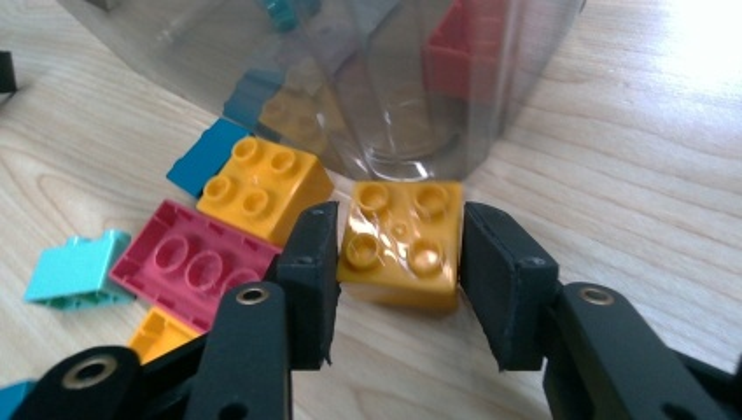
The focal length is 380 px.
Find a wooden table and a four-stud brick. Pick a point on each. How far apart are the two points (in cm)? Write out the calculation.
Wooden table: pixel (630, 175), depth: about 11.5 cm
Four-stud brick: pixel (401, 245), depth: about 8.5 cm
Difference in the image plane: about 7.5 cm
Depth difference = 11.5 - 8.5 = 3.0 cm
Total distance = sqrt(difference in the image plane^2 + depth difference^2) = sqrt(7.5^2 + 3.0^2) = 8.1 cm
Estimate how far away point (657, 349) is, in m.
0.054
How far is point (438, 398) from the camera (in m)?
0.098
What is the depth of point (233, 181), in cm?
12.5
